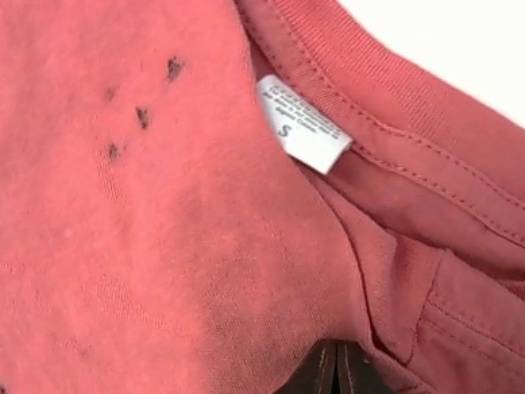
[request] Which way do you tap the ribbed collar at (448, 138), left or right in this view, to open the gap between it and the white size label at (304, 124)? Answer in JSON.
[reply] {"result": "right"}
[request] With left and right reversed by mistake, which of the white size label at (304, 124) or the ribbed collar at (448, 138) would be picked as 'the one on the left'? Answer in JSON.
[reply] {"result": "the ribbed collar"}
